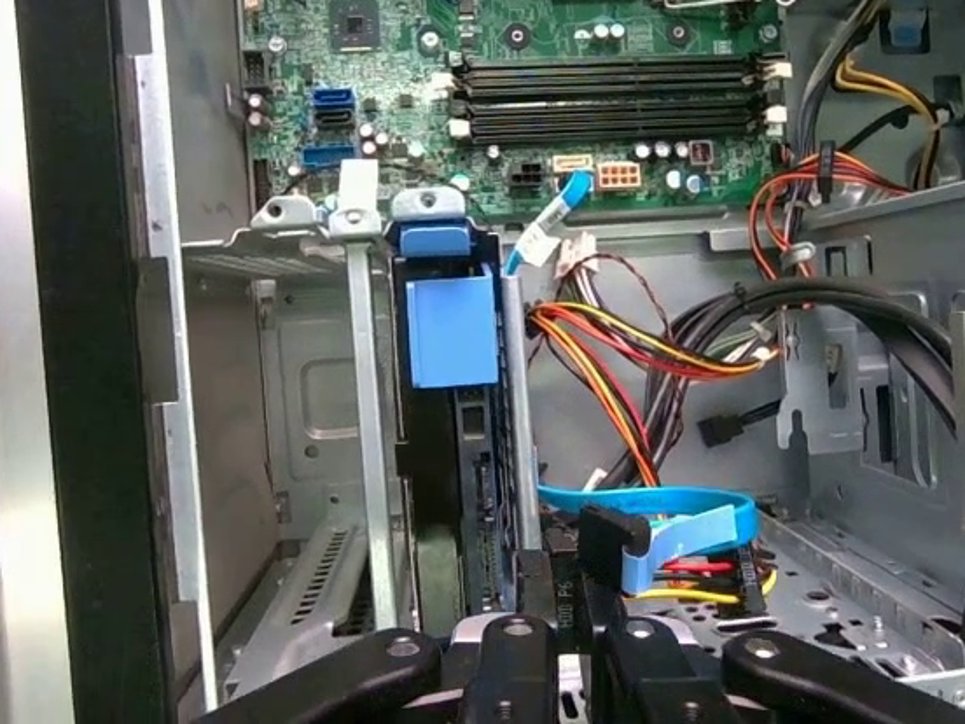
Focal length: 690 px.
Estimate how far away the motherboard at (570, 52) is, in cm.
31.5
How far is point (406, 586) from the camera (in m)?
0.17
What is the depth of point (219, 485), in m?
0.24
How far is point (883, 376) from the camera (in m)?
0.28
